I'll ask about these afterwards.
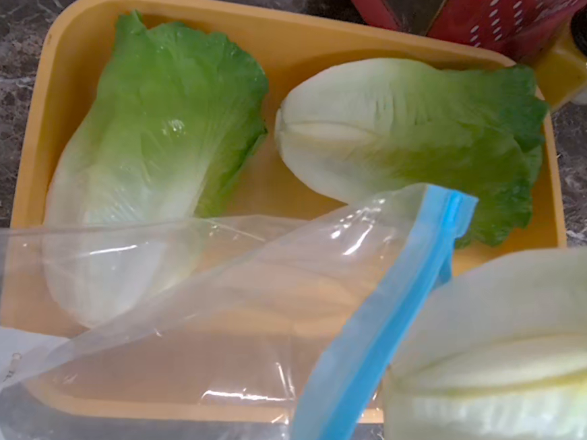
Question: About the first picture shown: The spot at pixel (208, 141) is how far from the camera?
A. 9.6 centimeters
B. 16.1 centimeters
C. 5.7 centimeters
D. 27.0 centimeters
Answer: D. 27.0 centimeters

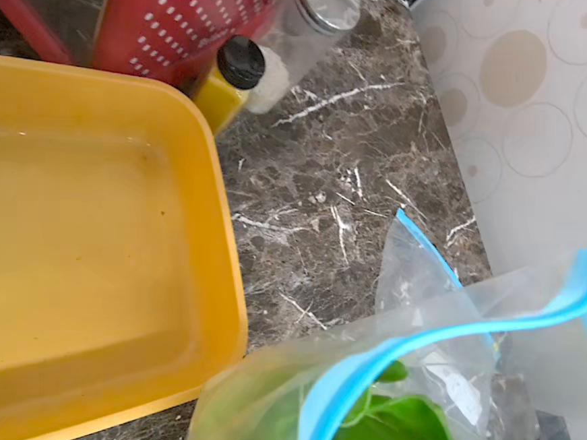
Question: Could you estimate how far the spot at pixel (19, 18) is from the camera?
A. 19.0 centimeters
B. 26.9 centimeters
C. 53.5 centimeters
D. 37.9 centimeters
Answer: D. 37.9 centimeters

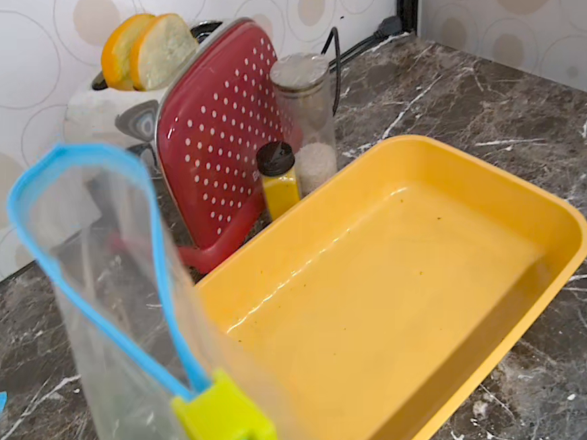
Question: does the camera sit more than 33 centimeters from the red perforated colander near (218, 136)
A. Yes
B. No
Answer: A. Yes

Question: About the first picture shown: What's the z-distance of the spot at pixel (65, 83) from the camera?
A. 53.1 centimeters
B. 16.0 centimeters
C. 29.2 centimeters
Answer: C. 29.2 centimeters

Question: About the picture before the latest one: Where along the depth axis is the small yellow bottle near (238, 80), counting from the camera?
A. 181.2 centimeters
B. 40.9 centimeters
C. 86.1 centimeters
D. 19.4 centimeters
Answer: B. 40.9 centimeters

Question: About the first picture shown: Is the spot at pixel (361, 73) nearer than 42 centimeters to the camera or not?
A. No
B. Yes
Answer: B. Yes

